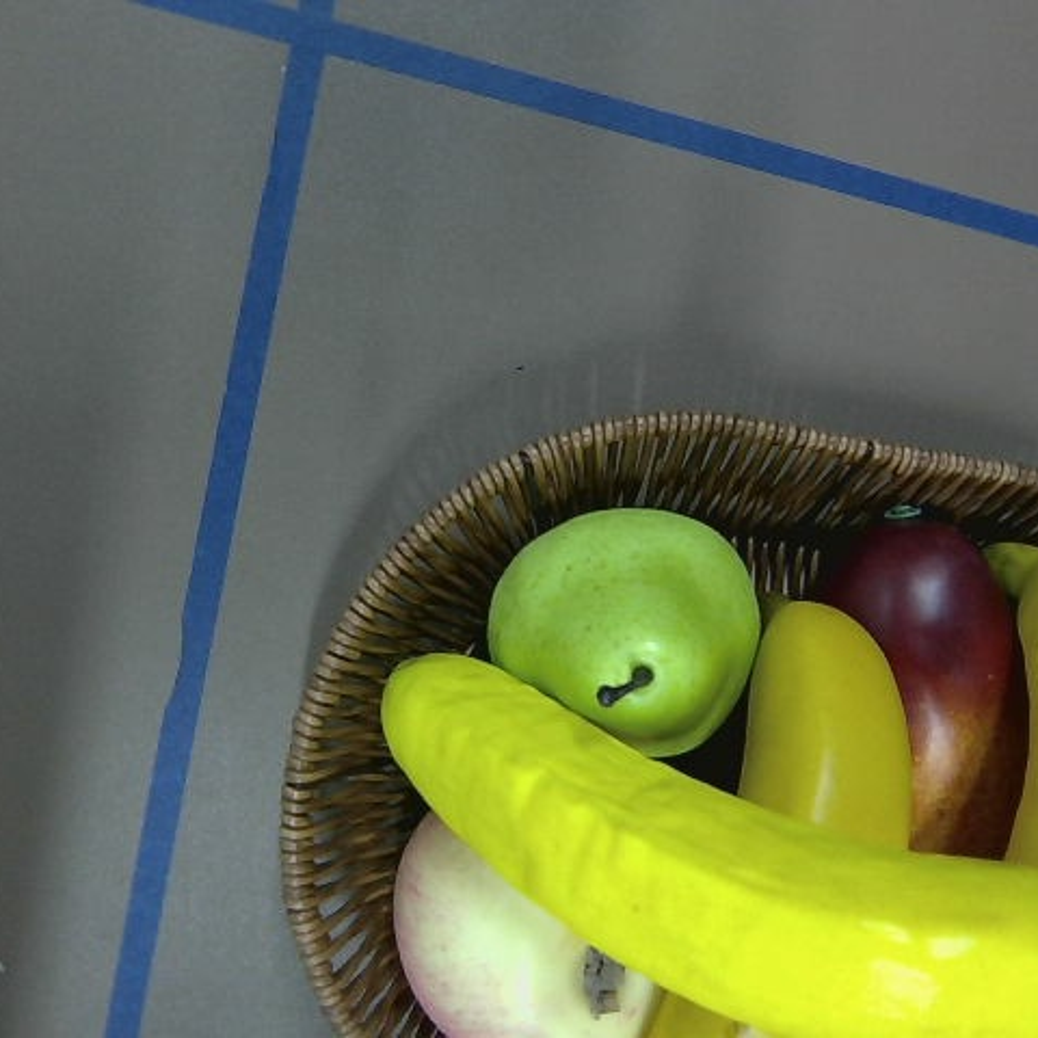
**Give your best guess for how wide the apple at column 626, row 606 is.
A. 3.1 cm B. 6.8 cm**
B

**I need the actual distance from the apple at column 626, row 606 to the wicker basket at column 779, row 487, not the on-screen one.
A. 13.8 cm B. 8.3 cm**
B

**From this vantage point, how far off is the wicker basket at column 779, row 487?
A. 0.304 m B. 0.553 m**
A

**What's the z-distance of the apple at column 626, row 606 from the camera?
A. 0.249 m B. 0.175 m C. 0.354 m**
A

